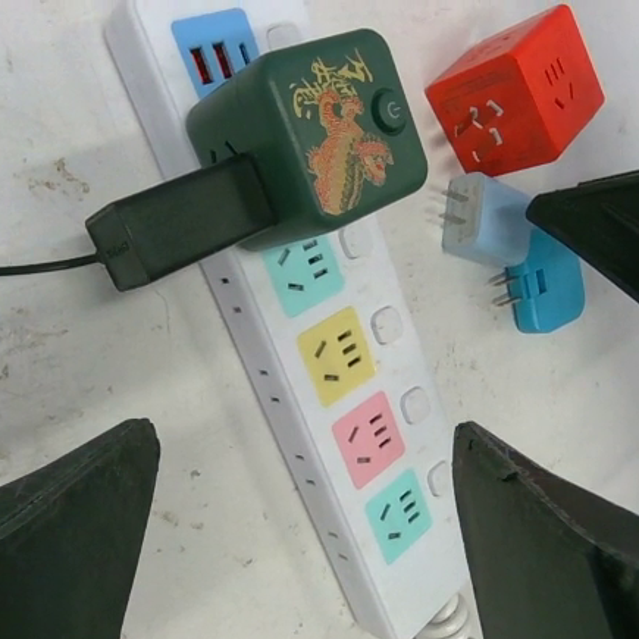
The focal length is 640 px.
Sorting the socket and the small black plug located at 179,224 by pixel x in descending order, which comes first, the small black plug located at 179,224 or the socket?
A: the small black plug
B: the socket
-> B
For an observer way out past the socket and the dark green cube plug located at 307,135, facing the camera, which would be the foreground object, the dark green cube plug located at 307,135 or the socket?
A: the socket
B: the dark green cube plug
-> A
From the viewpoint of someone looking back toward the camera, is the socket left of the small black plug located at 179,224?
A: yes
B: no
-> A
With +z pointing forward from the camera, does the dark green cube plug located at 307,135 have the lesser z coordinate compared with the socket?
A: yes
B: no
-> A
